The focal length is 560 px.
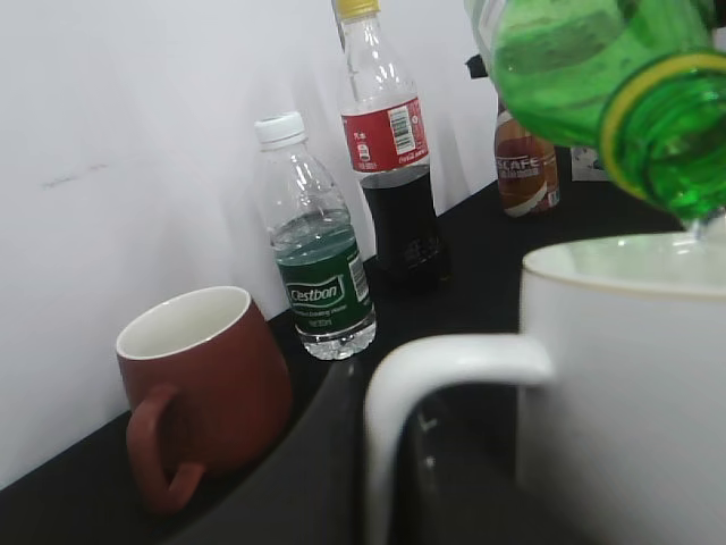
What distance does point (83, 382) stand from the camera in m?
0.36

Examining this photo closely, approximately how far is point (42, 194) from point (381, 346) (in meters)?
0.23

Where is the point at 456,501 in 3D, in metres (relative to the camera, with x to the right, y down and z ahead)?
(0.011, 0.030, 0.069)

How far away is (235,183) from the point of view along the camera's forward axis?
0.42 meters

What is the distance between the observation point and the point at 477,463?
0.258ft

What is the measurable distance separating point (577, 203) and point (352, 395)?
1.501 ft

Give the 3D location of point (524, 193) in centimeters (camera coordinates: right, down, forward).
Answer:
(14.3, -5.3, 49.7)

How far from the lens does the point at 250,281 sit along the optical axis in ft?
1.44

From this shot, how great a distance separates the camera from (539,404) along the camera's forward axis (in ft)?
0.28

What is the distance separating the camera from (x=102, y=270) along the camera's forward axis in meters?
0.37

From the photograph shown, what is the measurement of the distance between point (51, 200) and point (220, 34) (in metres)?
0.16

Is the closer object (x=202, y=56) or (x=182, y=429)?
(x=182, y=429)

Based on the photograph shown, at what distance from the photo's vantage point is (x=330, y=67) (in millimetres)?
473

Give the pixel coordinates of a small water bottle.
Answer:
[315,256]

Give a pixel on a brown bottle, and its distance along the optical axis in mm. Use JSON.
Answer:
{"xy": [524, 165], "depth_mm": 488}

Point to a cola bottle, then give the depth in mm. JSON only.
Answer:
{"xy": [391, 149], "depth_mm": 379}

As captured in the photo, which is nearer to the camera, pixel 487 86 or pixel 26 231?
pixel 26 231

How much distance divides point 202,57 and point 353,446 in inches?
14.57

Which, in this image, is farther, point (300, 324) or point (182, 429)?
point (300, 324)

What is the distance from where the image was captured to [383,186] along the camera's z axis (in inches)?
15.31
